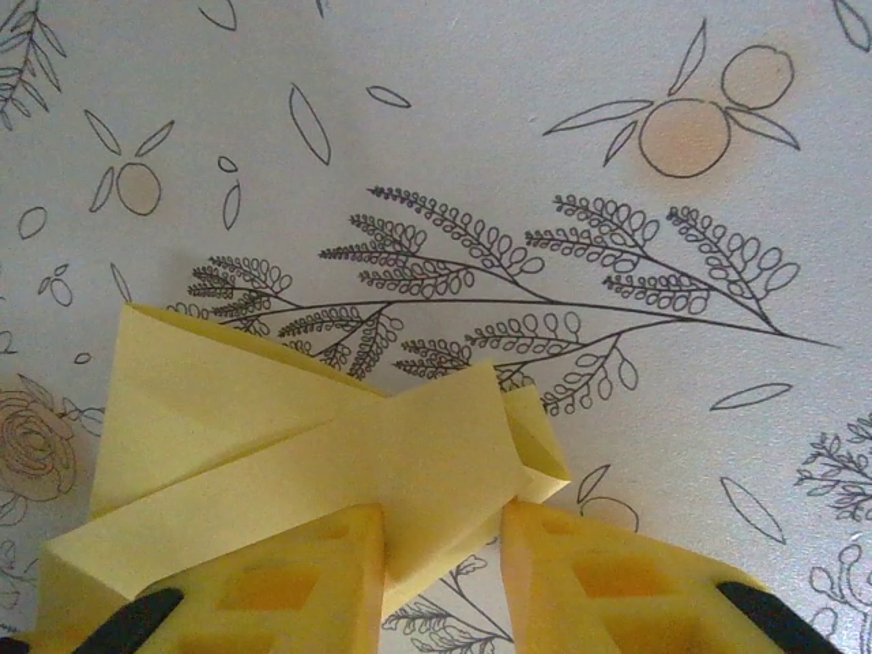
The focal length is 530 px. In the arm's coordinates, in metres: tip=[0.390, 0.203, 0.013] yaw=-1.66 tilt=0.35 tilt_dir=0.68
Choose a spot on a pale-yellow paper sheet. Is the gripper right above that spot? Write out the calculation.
Pale-yellow paper sheet: at (433, 453)
Spot straight below the gripper: (446, 529)
Offset right in the image ~ -0.001 m
Offset up in the image ~ 0.016 m
Image right, in the arm's axes = (cos(yaw), sin(yaw)) = (cos(-1.66), sin(-1.66)) = (-0.089, -0.996)
Image up, in the arm's axes = (-sin(yaw), cos(yaw)) = (0.996, -0.089)
Move = offset right * image right + offset up * image up = -0.001 * (-0.089, -0.996) + 0.016 * (0.996, -0.089) = (0.016, 0.000) m
New position = tip + move = (0.390, 0.203) + (0.016, 0.000) = (0.406, 0.203) m
Distance to move = sqrt(0.016**2 + 0.000**2) = 0.016 m
Lined up (within 0.02 m)? 0.016 < 0.02, so yes
